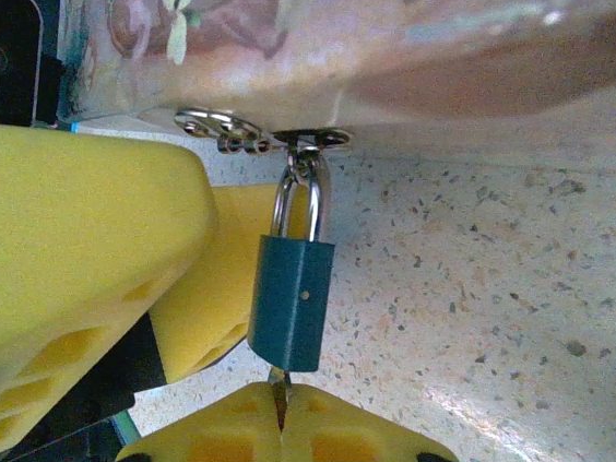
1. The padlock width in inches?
0.6in.
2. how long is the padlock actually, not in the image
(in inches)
1.6in.
